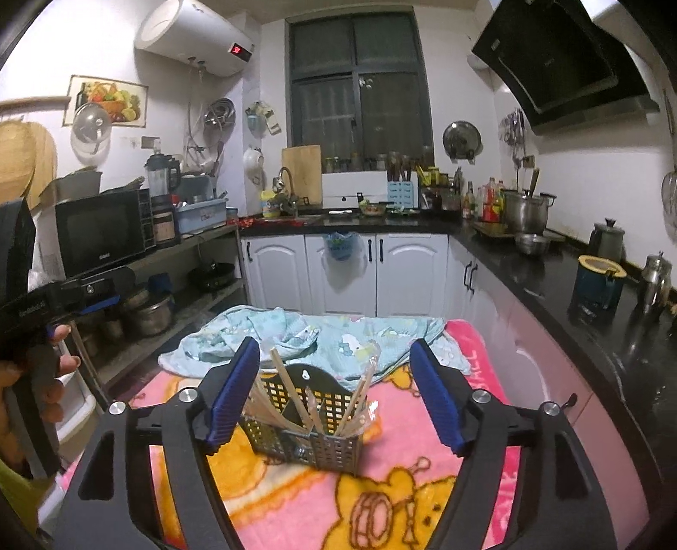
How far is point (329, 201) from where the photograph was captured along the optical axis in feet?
6.466

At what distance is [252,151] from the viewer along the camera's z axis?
1.750 metres

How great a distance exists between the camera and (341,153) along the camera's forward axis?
76.60 inches

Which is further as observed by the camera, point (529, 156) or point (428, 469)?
point (529, 156)

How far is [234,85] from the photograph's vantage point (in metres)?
1.497

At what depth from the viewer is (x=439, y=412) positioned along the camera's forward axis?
8.6 centimetres

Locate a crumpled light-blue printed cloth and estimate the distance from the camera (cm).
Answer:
[337,338], 62.7 cm

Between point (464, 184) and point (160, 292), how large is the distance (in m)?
2.000

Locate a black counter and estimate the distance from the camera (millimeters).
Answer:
(552, 270), 590 millimeters

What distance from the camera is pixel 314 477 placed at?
0.310 m

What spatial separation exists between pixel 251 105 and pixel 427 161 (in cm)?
141.4

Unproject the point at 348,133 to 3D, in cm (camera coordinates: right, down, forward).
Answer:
(8.3, -114.0, 191.1)

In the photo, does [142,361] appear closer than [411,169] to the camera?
Yes

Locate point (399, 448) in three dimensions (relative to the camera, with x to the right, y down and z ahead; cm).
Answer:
(10.0, 28.0, 35.3)

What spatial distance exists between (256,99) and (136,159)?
112.4cm

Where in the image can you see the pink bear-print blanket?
(402,502)

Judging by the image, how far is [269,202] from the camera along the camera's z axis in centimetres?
193.1

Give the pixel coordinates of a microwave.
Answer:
(101,235)

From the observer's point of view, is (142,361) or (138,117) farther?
(138,117)

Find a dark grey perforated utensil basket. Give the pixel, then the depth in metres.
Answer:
[303, 446], 0.310 metres

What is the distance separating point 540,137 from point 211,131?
2153 millimetres

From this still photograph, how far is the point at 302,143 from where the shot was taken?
200.2 cm
